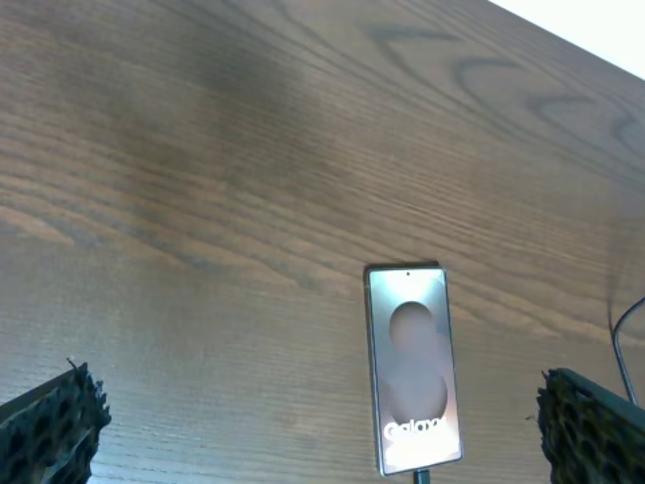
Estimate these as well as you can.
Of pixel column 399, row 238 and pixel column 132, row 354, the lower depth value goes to pixel column 132, row 354.
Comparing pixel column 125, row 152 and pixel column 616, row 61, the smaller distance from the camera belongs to pixel column 125, row 152.
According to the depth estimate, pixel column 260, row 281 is 33.0 centimeters from the camera.
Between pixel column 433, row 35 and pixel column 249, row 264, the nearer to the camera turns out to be pixel column 249, row 264.
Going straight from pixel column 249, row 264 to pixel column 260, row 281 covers 1.6 centimeters.
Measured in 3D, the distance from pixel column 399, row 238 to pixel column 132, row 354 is 23.2 centimeters.
